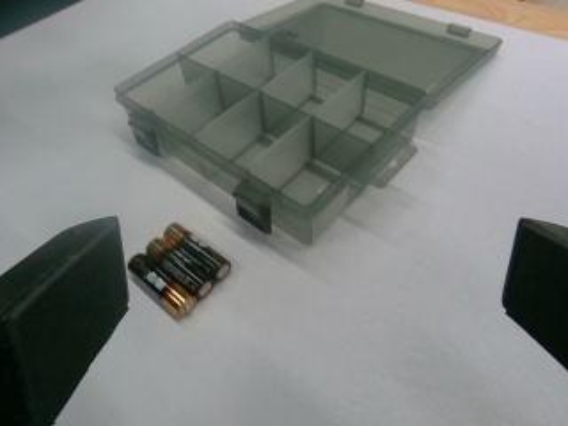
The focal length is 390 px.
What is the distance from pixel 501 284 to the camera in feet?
0.715

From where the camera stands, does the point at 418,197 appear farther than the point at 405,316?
Yes

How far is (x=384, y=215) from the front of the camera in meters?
0.253

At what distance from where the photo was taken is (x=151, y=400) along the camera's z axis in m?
0.196

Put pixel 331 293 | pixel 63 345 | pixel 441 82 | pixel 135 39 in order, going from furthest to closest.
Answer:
1. pixel 135 39
2. pixel 441 82
3. pixel 331 293
4. pixel 63 345

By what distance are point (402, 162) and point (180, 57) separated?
20.6 centimetres

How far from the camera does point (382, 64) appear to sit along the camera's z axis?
0.349 meters

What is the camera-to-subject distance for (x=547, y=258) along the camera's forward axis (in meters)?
0.080

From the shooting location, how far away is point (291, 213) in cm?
21.7

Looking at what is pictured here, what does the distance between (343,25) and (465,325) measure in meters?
0.318

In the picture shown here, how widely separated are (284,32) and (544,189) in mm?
273

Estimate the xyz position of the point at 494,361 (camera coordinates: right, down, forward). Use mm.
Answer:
(105, 74, 194)

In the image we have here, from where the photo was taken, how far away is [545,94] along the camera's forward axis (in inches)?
12.21

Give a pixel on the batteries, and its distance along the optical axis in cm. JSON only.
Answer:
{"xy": [178, 267], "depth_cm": 22.7}

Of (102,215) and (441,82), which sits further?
(441,82)

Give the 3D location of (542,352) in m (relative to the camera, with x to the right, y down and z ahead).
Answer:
(0.130, 0.070, 0.195)

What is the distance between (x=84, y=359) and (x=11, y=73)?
451mm

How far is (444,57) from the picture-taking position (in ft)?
1.137
